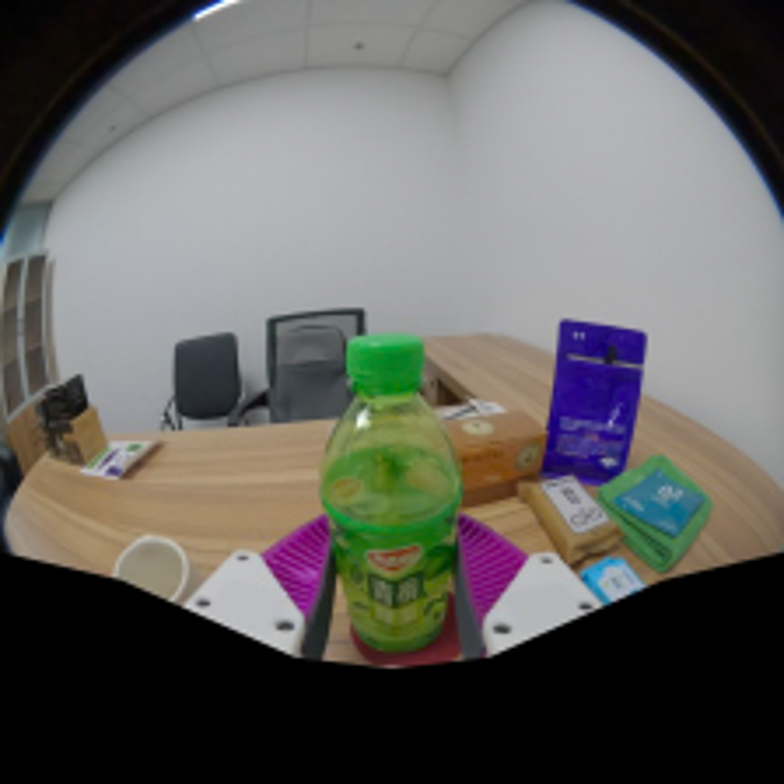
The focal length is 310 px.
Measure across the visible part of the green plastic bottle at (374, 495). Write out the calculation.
Actual size ≈ 4.8 cm
Edges: (323, 495), (460, 495)
Apparent size = 460 - 323 = 137 px
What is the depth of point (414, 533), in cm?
9.6
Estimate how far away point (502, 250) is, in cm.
122.2
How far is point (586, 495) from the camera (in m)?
0.248
